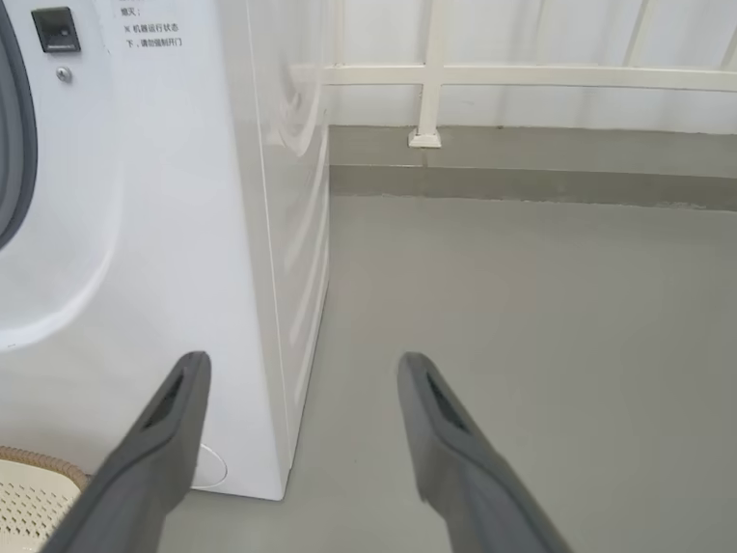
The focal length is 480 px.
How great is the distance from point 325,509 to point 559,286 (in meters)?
0.605

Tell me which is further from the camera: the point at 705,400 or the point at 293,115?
the point at 705,400

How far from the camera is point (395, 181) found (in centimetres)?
117.1

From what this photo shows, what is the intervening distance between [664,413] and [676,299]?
0.288 meters

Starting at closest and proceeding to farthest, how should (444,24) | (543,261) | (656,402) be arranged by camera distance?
(656,402) < (543,261) < (444,24)

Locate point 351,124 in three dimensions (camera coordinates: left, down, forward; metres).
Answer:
(0.054, -0.411, 1.350)

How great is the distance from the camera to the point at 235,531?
486 millimetres

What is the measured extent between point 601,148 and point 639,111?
0.179 meters

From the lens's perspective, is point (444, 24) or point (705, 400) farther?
point (444, 24)

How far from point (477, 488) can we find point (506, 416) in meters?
0.625

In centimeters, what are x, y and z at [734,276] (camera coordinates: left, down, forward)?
(-66.3, 0.4, 96.3)

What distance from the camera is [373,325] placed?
0.798 meters

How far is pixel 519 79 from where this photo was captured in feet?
3.877

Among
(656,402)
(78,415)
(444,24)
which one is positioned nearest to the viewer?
(78,415)

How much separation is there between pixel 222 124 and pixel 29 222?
186 millimetres

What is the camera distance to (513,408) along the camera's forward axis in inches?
26.39

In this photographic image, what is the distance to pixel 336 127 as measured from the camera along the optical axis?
134.5 cm

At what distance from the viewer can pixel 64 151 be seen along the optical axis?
288 millimetres

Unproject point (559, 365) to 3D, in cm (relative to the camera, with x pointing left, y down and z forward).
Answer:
(-28.0, 13.5, 74.7)

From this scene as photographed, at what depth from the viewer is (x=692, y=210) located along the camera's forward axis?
116.0cm

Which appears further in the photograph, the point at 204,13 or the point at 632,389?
the point at 632,389

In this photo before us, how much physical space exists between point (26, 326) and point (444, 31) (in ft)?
3.453

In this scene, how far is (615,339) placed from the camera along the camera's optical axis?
80.3 cm
